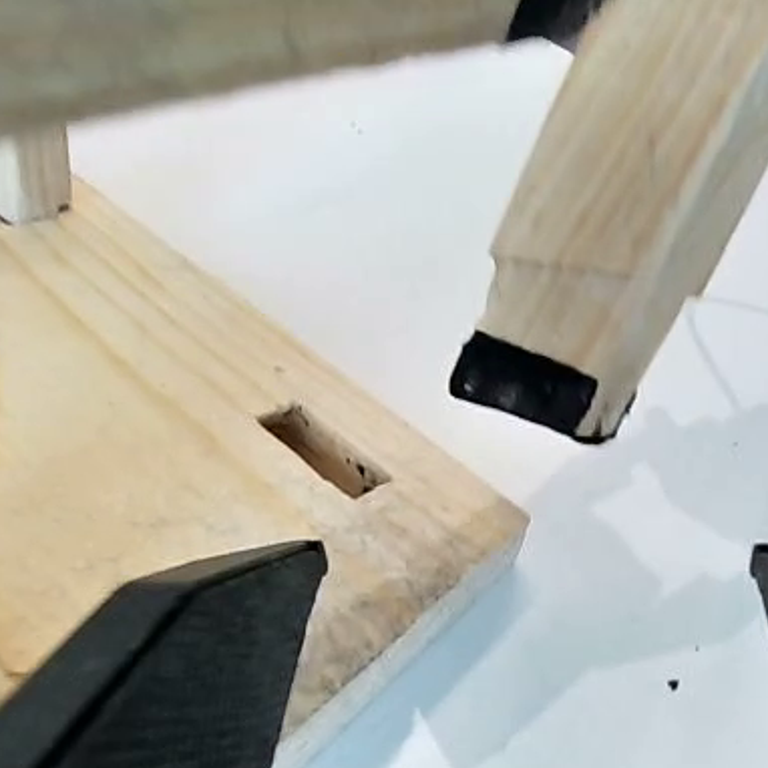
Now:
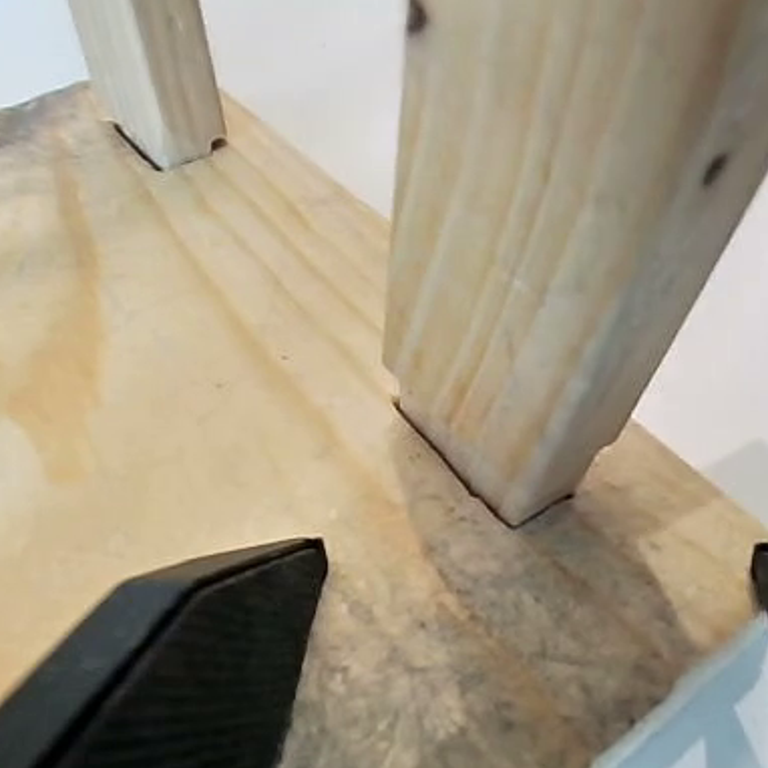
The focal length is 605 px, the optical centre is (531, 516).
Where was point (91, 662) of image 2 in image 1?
on the gripper
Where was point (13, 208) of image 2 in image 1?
out of view
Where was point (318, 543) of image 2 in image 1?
on the gripper
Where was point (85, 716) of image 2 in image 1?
on the gripper
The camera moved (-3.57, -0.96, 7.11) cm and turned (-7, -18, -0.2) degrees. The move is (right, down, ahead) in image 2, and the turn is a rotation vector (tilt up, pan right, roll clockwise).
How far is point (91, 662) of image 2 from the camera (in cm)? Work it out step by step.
Same point in image 1: it moves with the camera, so can't triangulate
Estimated depth ≈ 5.8 cm
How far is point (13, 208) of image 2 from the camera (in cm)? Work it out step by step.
Same point in image 1: out of view, so can't triangulate
Estimated depth ≈ 15.7 cm
